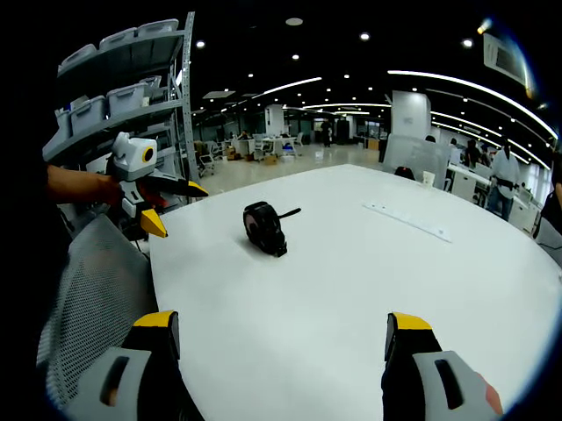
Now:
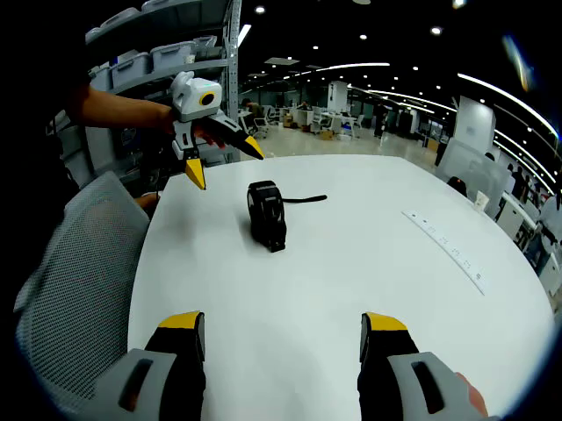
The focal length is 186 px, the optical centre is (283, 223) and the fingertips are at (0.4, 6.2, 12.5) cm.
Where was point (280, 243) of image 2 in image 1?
[282, 248]
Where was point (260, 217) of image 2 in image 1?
[262, 230]
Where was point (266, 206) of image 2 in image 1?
[267, 220]
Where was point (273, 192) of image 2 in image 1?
[269, 208]
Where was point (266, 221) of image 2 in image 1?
[268, 232]
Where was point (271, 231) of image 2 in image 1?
[273, 240]
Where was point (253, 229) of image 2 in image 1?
[256, 242]
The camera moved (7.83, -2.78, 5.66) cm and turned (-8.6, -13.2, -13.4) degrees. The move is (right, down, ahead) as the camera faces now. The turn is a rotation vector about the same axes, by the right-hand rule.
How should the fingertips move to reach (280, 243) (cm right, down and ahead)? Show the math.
In image 1: (282, 248)
Lens distortion: small
Without the rotation = (282, 248) rotated by (8.6, 13.2, 13.4) degrees = (322, 224)
Disparity in x = 322 − 280 = 42 px
Pixels from centre = 322 − 283 = 39 px
Depth = (focal length × move right − pixels from centre × move ahead) / disparity = (186 × 7.83 − 39 × 5.66) / 42 = (1456.38 − 220.74) / 42 = 1235.64 / 42 = 29.4 cm
Right of the camera = (x − centre x) × depth / focal length = (280 − 283) × 29.4 / 186 = -0.5 cm
Down from the camera = (y − centre y) × depth / focal length = (243 − 223) × 29.4 / 186 = 3.2 cm
Offset = (right, down, depth) − fingertips = (-0.5, 3.2, 29.4) − (0.4, 6.2, 12.5) = (-0.9, -3.0, 16.9) cm
Would closing now pinch that exact spot? no
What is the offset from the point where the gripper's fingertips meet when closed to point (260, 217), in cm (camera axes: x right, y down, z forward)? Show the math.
In image 1: (262, 230)
Lens distortion: small
Without the rotation = (262, 230) rotated by (8.6, 13.2, 13.4) degrees = (307, 202)
Disparity in x = 307 − 260 = 47 px
Pixels from centre = 307 − 283 = 24 px
Depth = (focal length × move right − pixels from centre × move ahead) / disparity = (186 × 7.83 − 24 × 5.66) / 47 = (1456.38 − 135.84) / 47 = 1320.54 / 47 = 28.1 cm
Right of the camera = (x − centre x) × depth / focal length = (260 − 283) × 28.1 / 186 = -3.5 cm
Down from the camera = (y − centre y) × depth / focal length = (217 − 223) × 28.1 / 186 = -0.9 cm
Offset = (right, down, depth) − fingertips = (-3.5, -0.9, 28.1) − (0.4, 6.2, 12.5) = (-3.9, -7.1, 15.6) cm
Would closing now pinch that exact spot? no
